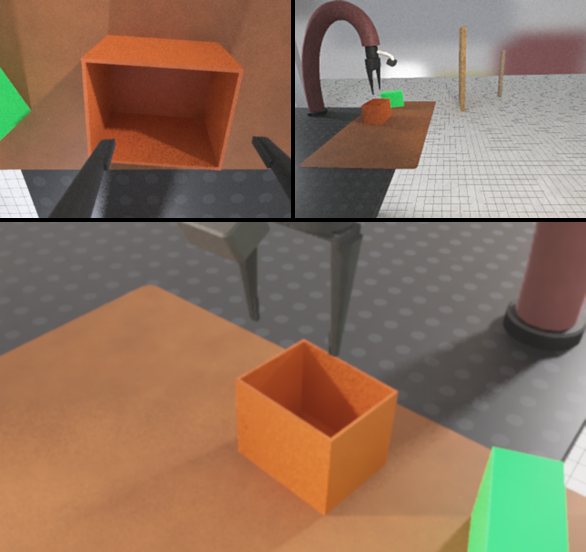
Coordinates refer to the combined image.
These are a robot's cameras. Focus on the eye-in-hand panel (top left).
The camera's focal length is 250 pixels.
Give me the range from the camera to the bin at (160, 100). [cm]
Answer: The bin at (160, 100) appears at a camera distance of 26.1 centimeters.
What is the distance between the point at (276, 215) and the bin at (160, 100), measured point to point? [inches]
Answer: Measured point to point, the point at (276, 215) and the bin at (160, 100) are 9.0 inches apart.
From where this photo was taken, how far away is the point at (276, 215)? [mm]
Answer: Along the camera's viewing axis, the point at (276, 215) is 328 millimeters out.
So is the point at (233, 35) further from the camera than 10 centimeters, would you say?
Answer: Yes.
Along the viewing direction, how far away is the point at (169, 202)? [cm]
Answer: The point at (169, 202) has a depth from the camera of 33.0 centimeters.
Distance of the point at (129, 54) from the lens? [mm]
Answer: The range from the camera to the point at (129, 54) is 177 millimeters.
